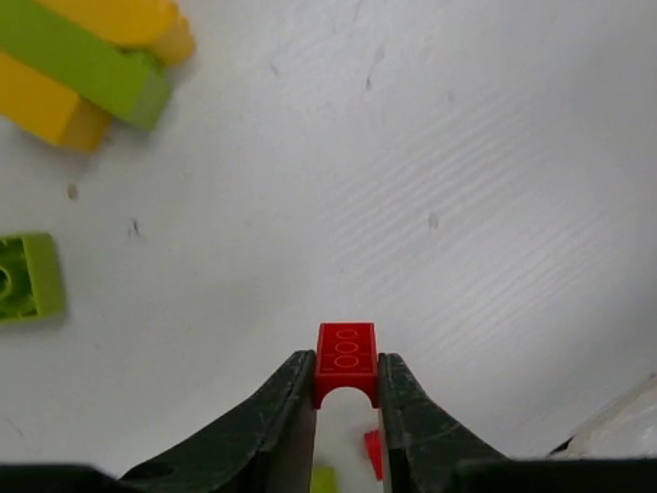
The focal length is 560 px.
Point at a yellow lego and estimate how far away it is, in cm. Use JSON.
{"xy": [9, 87], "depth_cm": 18.2}
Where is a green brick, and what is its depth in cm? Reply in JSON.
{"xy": [2, 280], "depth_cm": 20.7}
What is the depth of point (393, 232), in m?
0.230
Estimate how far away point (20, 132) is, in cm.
21.3
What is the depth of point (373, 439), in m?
0.239
